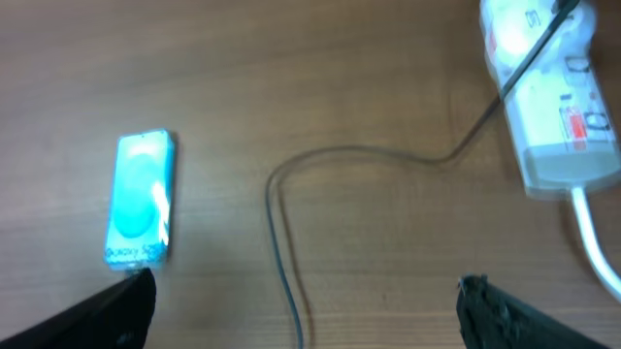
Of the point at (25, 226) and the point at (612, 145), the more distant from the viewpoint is the point at (25, 226).
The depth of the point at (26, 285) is 13.5 inches.
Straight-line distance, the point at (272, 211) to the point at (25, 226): 12.0 inches.
